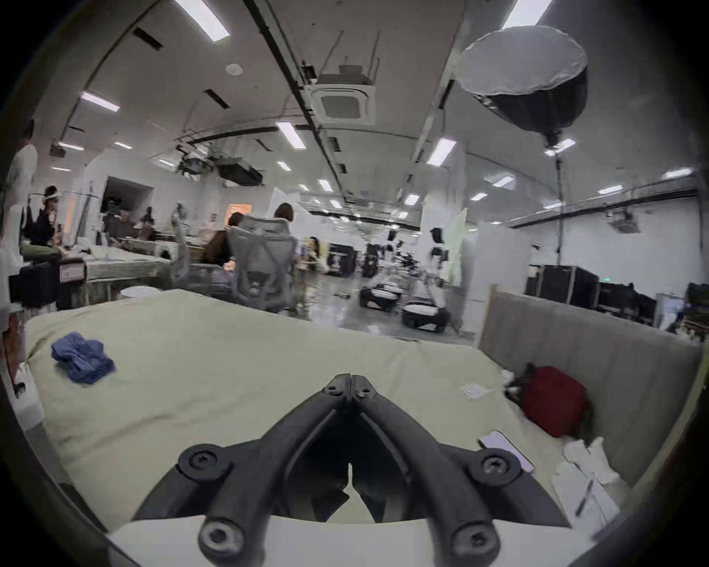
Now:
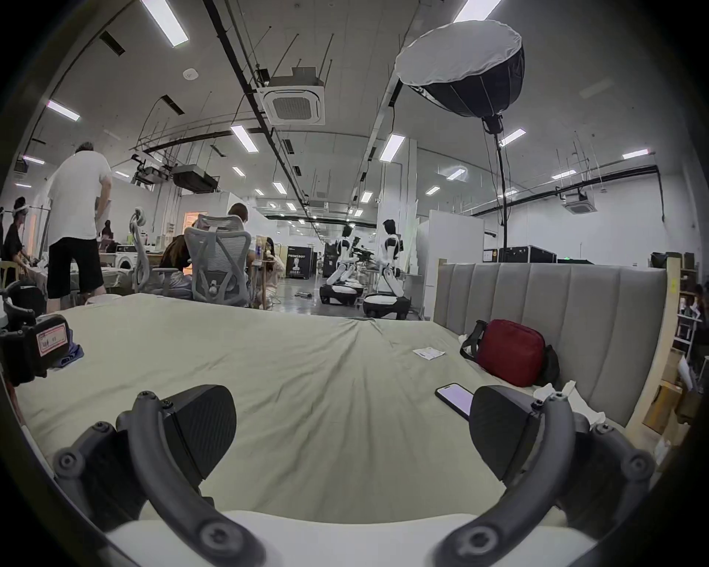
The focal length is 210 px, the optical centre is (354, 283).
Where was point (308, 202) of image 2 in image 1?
[353, 201]
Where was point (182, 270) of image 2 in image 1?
[223, 266]
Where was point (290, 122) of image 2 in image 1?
[338, 120]
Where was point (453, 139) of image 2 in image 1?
[502, 146]
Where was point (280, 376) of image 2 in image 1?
hidden
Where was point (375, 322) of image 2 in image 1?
[421, 346]
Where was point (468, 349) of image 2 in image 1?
[513, 390]
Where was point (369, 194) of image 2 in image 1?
[415, 197]
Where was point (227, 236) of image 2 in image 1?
[273, 240]
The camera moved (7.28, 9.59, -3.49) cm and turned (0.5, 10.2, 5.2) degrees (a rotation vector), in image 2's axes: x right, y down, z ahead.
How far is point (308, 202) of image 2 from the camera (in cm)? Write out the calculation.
In image 1: (353, 201)
Lens distortion: small
Without the rotation = (353, 201) rotated by (-0.5, -10.2, -5.2) degrees = (308, 204)
Parallax in y = 204 - 202 = 2 px, too small to triangulate
Estimated depth: about 748.4 cm
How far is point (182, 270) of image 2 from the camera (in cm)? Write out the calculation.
In image 1: (223, 266)
Lens distortion: too large to triangulate
Estimated depth: about 145.6 cm
